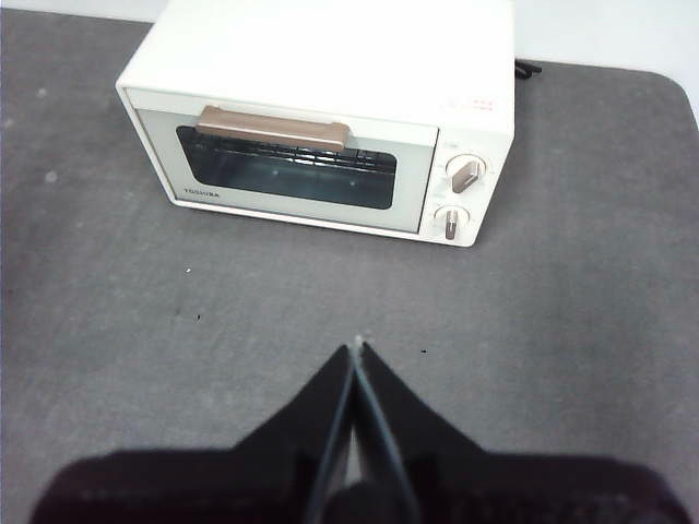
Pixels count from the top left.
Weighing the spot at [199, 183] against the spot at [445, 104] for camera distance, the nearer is the spot at [445, 104].
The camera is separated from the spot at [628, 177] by 26.5 inches.
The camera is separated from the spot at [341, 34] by 19.1 inches.
